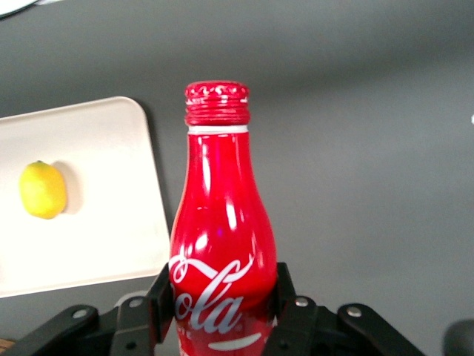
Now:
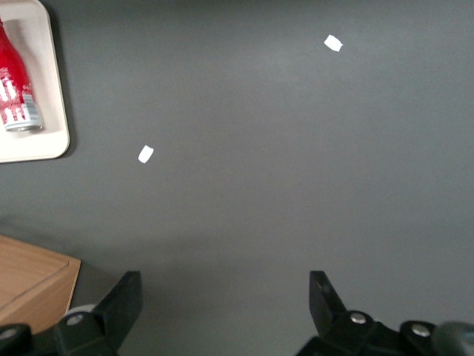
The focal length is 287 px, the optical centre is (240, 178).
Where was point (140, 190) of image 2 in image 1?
hidden
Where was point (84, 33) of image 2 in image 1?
[186, 129]
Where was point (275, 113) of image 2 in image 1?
[417, 206]
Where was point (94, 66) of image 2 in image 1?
hidden
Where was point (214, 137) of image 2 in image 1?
[346, 239]
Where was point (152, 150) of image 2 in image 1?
hidden
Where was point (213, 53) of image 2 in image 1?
[342, 142]
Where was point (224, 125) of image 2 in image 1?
[357, 224]
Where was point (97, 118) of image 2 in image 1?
hidden
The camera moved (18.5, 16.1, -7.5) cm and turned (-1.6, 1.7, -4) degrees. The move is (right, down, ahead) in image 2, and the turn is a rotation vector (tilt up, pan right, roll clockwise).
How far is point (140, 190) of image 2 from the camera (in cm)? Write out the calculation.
In image 1: hidden, so can't triangulate
Estimated depth ~ 51.6 cm
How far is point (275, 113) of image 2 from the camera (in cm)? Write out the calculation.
In image 1: (417, 206)
Lens distortion: small
Corrected for the turn = (417, 206) rotated by (1.6, -1.7, 4) degrees = (403, 209)
Shift in x = 403 - 275 = 128 px
Pixels from centre = 403 - 240 = 163 px
Depth = (focal length * move right - pixels from centre * move ahead) / shift = (287 * 18.5 - 163 * (-7.5)) / 128 = (5309.5 - (-1222.5)) / 128 = 6532 / 128 = 51.0 cm
